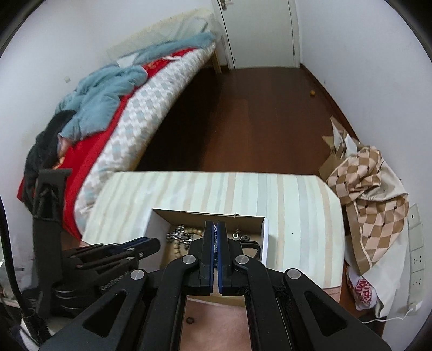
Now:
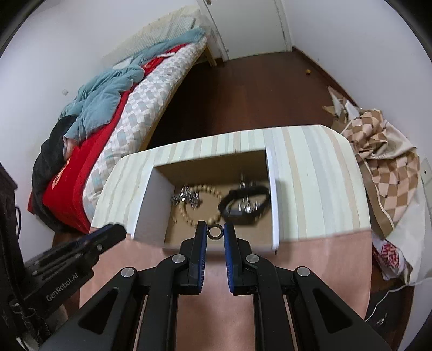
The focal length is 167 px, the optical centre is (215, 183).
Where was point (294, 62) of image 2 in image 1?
[299, 80]
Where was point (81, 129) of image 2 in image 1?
[77, 130]
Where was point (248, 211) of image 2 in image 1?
hidden
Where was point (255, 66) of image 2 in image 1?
[259, 80]
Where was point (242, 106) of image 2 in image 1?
[241, 122]
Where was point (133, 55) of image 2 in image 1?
[140, 50]
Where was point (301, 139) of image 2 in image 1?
[294, 193]
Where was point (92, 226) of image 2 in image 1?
[84, 241]
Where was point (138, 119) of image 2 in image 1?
[134, 131]
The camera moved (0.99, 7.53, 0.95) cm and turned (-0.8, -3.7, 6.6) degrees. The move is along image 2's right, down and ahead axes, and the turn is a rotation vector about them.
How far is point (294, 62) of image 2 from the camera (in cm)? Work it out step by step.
Match in image 1: (299, 80)
Lens distortion: too large to triangulate
Estimated depth ~ 127.4 cm
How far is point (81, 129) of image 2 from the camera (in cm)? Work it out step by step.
Match in image 1: (77, 130)
Lens distortion: too large to triangulate
Estimated depth ~ 57.6 cm
